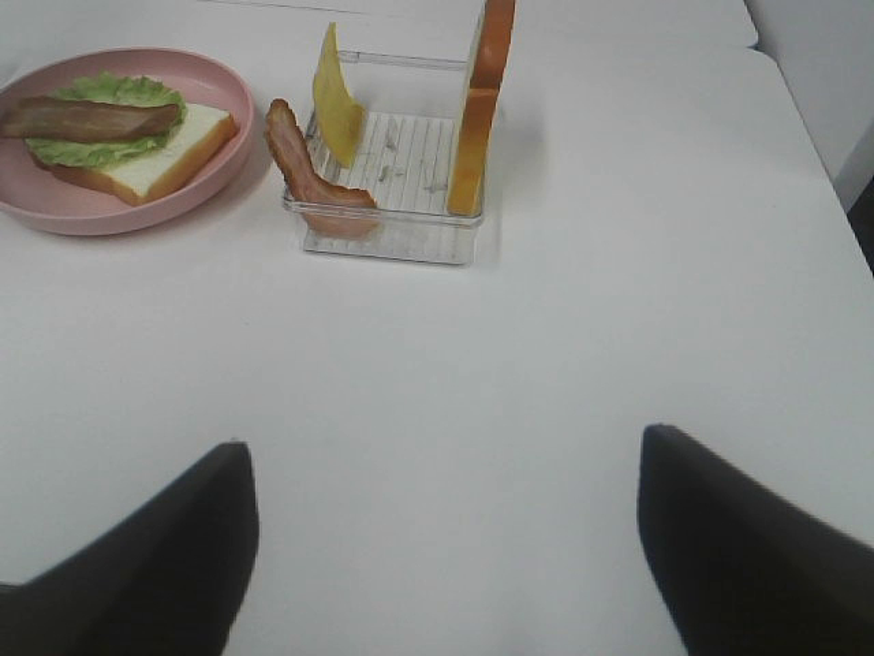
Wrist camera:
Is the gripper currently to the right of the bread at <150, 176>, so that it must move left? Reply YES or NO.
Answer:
YES
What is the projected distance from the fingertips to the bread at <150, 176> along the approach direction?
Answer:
In the gripper's forward direction, the gap from the tips to the bread at <150, 176> measures 0.383 metres.
